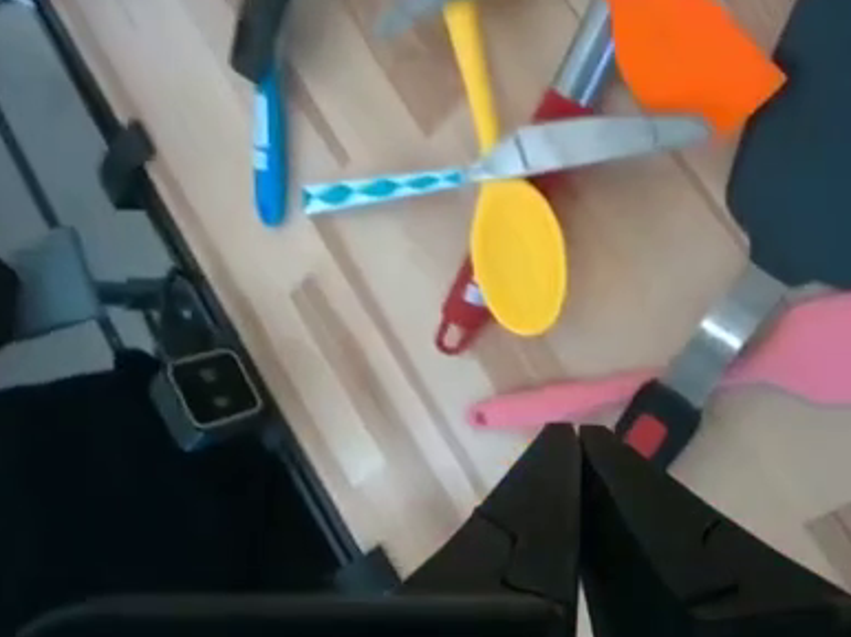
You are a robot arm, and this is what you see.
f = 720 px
From the jaws, how far left or right is the handle near (706, 349)? Answer: Right: 62 millimetres.
how far ahead of the gripper tips is the handle near (706, 349) along its axis Answer: About 153 millimetres.
